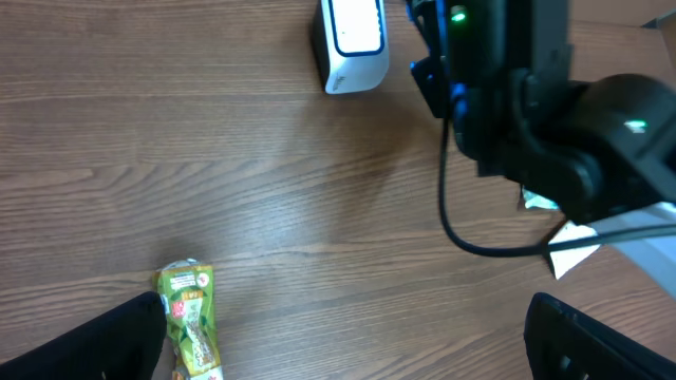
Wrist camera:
(1) Is the scanner at (352, 38) right of the gripper or left of it?
Solution: right
